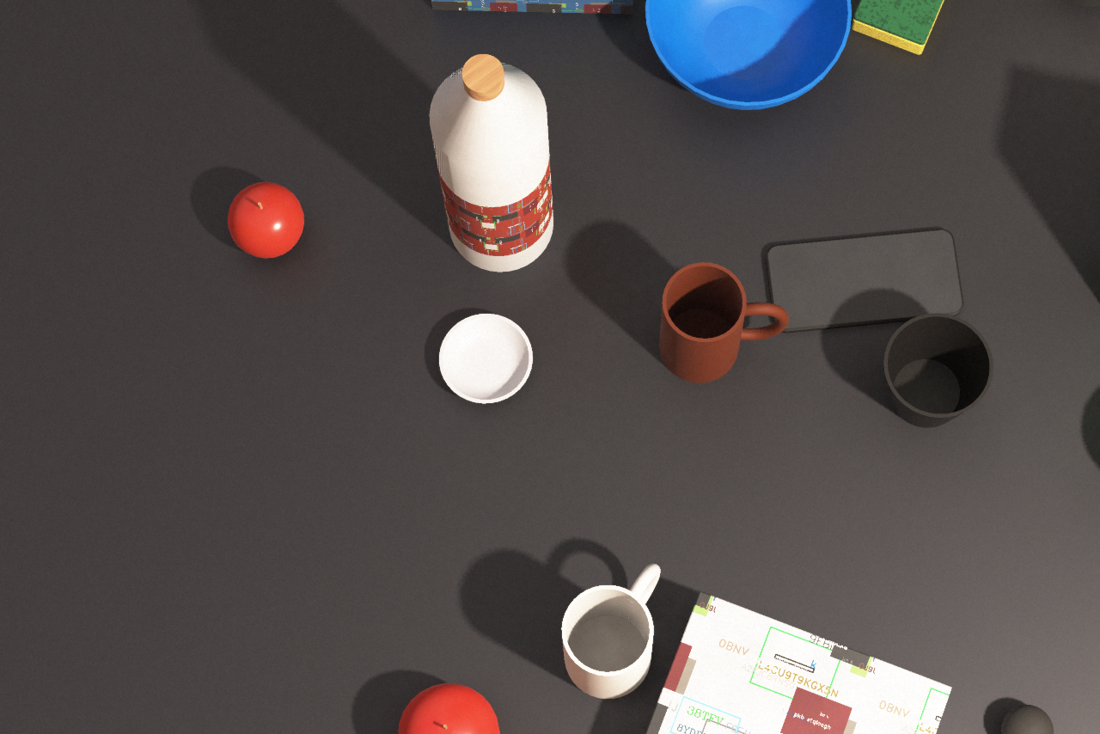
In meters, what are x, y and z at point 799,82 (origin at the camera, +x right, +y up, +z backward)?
(0.210, 0.240, -2.021)

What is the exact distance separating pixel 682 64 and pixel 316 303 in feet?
1.213

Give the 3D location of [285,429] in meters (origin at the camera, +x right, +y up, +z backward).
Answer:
(-0.217, -0.051, -1.970)

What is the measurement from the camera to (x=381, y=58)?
2.062 meters

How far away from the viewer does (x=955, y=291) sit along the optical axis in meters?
1.982

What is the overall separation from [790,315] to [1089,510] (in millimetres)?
287

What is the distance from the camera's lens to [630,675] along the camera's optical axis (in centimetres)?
181.7

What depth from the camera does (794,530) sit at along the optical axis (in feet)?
6.352

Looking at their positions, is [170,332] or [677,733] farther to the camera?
[170,332]

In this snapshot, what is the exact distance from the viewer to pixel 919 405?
1.959 metres

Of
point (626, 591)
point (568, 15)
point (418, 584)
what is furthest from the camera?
point (568, 15)

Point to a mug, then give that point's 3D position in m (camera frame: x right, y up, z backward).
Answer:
(610, 637), at (0.048, -0.215, -1.911)

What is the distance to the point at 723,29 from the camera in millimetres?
2058

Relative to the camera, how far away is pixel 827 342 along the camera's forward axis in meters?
1.981

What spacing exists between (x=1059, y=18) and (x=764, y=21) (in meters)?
0.252

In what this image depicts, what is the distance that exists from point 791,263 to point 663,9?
0.243 m

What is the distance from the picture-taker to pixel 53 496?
195.8 centimetres

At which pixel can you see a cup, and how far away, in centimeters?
[937, 369], 196.8 centimeters
